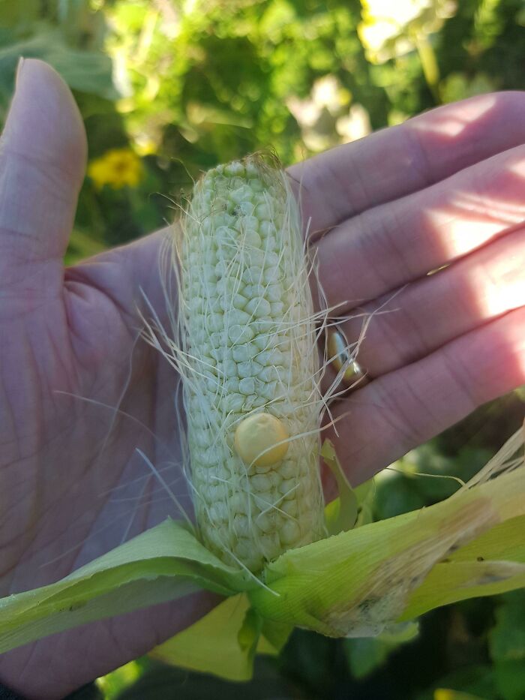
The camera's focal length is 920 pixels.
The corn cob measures 32 mm across.
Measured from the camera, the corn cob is 217 mm away.
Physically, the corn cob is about 98 mm in length.
